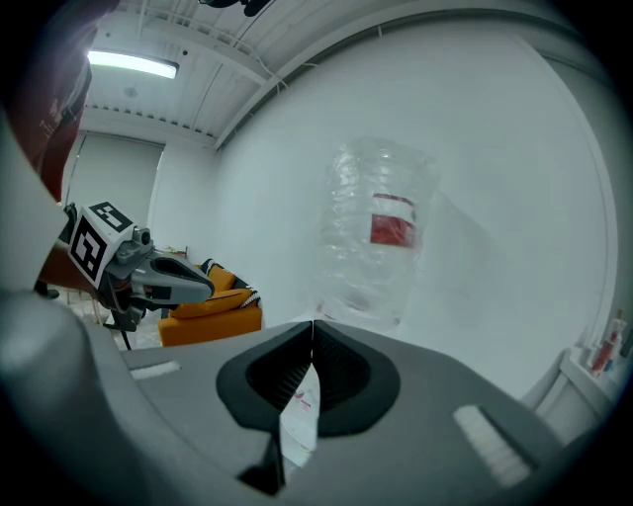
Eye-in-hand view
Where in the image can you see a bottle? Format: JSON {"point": [376, 247]}
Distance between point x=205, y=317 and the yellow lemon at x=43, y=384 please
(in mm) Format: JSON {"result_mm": null}
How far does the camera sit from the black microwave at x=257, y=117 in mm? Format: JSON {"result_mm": null}
